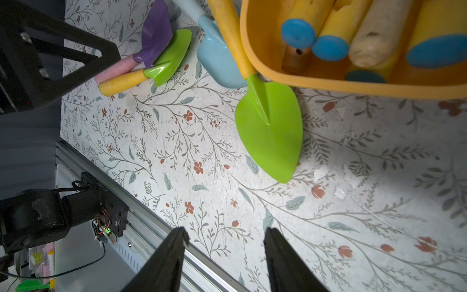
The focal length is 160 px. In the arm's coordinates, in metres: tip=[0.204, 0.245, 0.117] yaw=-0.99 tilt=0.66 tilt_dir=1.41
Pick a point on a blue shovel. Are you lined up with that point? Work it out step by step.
Blue shovel: pixel (216, 60)
Where the gripper would land if it went straight down: (274, 186)
Gap right in the picture ≈ -0.075 m
Gap up in the picture ≈ 0.146 m
Picture right, in the arm's axes = (cos(yaw), sin(yaw)) = (cos(-0.99), sin(-0.99)) = (0.549, -0.836)
Picture up, in the arm's axes = (-sin(yaw), cos(yaw)) = (0.836, 0.549)
Move = gap right · picture right + gap up · picture up = -0.075 · (0.549, -0.836) + 0.146 · (0.836, 0.549) = (0.081, 0.143) m
Target = tip + move = (0.204, 0.245) + (0.081, 0.143) = (0.285, 0.388) m
Distance to move = √(0.081² + 0.143²) = 0.164 m
Lined up (within 0.02 m)? 0.164 ≥ 0.02, so no
